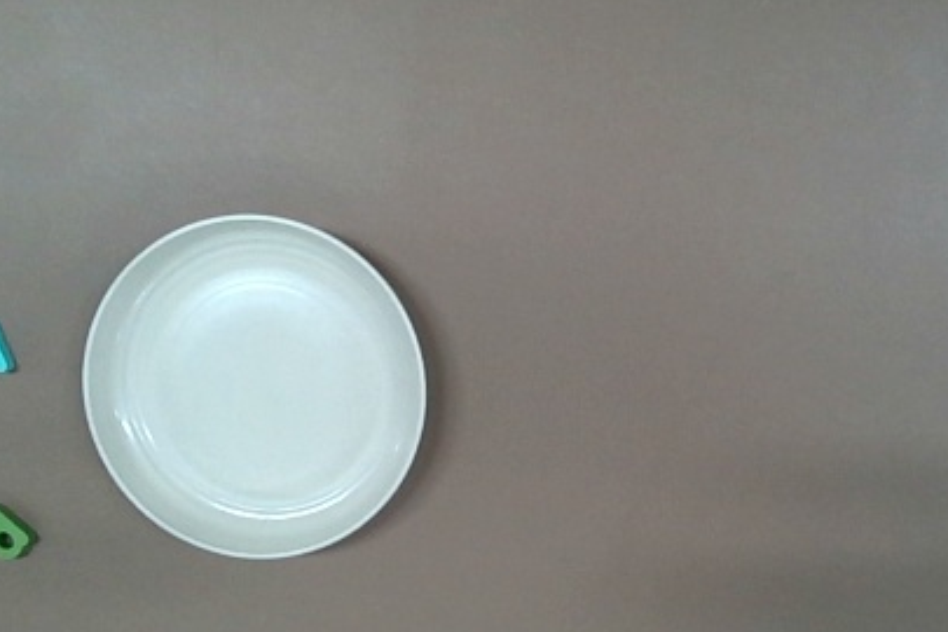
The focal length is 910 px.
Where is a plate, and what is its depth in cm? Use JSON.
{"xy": [253, 356], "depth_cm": 53.3}
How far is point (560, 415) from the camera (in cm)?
53.2
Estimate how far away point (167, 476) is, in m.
0.540
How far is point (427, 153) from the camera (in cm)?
51.8
